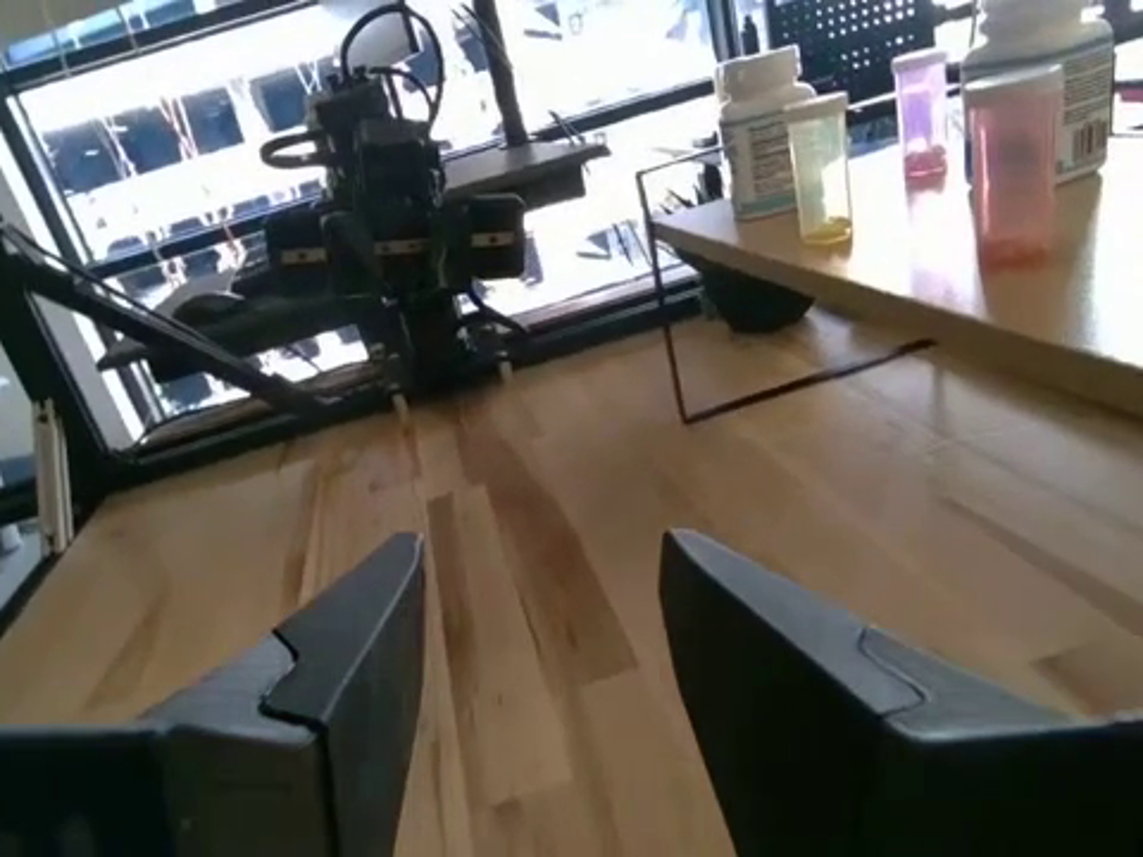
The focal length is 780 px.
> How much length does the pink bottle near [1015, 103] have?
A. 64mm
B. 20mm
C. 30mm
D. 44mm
A
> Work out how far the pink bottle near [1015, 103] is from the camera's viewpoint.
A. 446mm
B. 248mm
B
